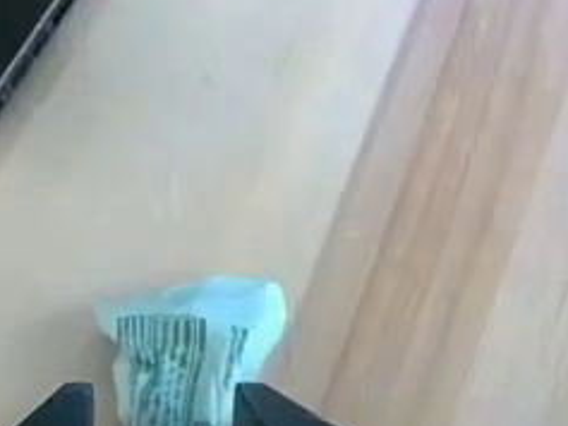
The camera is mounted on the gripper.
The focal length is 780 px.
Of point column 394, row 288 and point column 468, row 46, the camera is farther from point column 468, row 46.
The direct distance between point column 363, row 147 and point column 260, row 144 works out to 1.9 centimeters.
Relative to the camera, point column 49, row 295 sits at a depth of 13.0 centimeters.
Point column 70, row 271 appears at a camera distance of 13.3 centimeters.
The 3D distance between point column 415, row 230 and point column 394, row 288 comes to 1.2 centimeters.
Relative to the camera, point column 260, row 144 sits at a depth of 15.1 centimeters.
